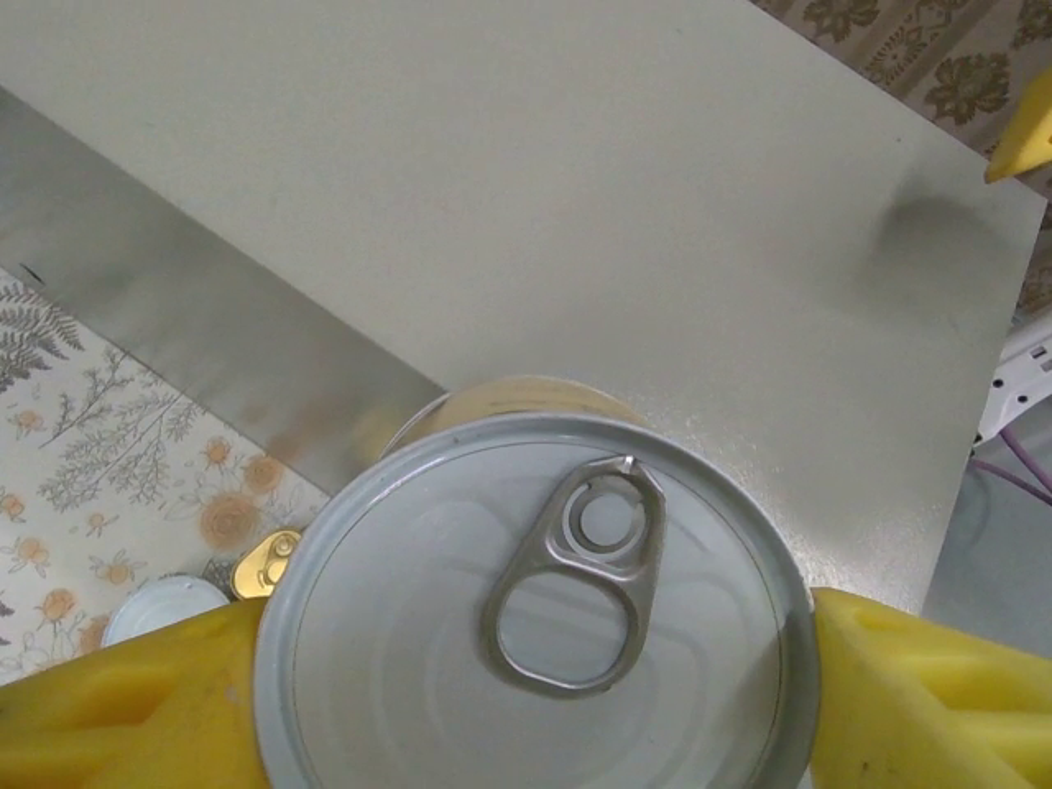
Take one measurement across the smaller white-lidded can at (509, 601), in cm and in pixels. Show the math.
Physical span ≈ 7.4 cm
Edge pixels: (270, 601), (809, 601)
Span in the image = 809 - 270 = 539 px
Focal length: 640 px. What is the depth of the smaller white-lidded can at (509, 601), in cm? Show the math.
Depth = focal length × physical span / span in the image = 640 × 7.4 / 539 = 8.8 cm
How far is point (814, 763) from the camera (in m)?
0.090
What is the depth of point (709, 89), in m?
0.234
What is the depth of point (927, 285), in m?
0.223
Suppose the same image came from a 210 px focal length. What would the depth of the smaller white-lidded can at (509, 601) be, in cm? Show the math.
Depth = focal length × physical span / span in the image = 210 × 7.4 / 539 = 2.9 cm
